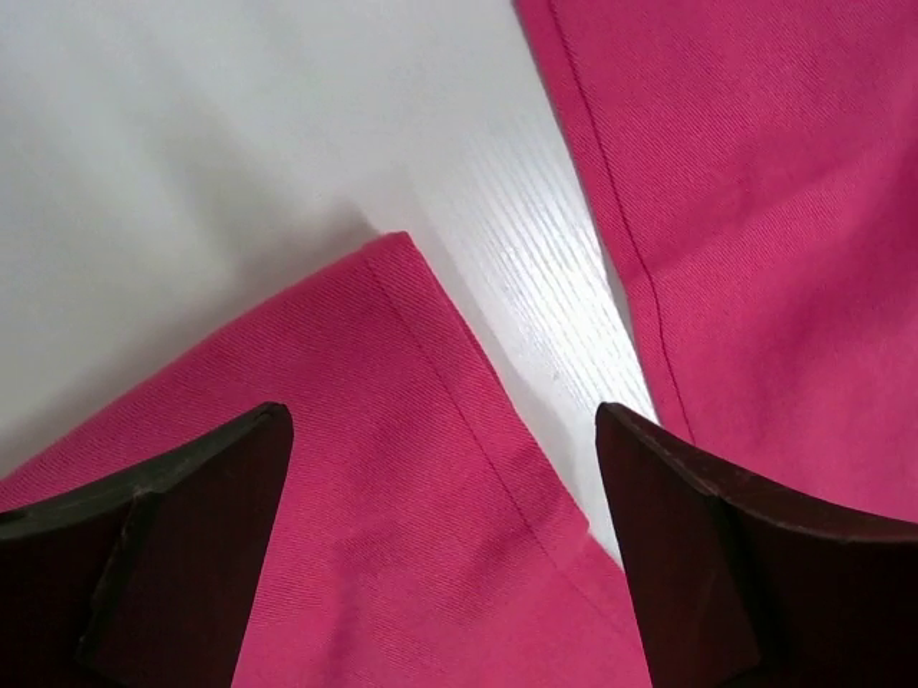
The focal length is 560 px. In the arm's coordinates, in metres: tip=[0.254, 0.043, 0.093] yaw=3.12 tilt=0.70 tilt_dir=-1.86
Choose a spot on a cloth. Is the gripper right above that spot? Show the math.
Cloth: pixel (435, 559)
Going straight down, the gripper lands at: (411, 360)
Gap right in the picture ≈ 0.008 m
Gap up in the picture ≈ -0.086 m
Picture right, in the arm's axes = (cos(yaw), sin(yaw)) = (cos(3.12), sin(3.12)) = (-1.000, 0.022)
Picture up, in the arm's axes = (-sin(yaw), cos(yaw)) = (-0.022, -1.000)
Move = gap right * picture right + gap up * picture up = 0.008 * (-1.000, 0.022) + (-0.086) * (-0.022, -1.000) = (-0.006, 0.086) m
New position = tip + move = (0.254, 0.043) + (-0.006, 0.086) = (0.248, 0.129) m
Distance to move = sqrt((-0.006)^2 + 0.086^2) = 0.086 m
Lined up (within 0.02 m)? 0.086 >= 0.02, so no
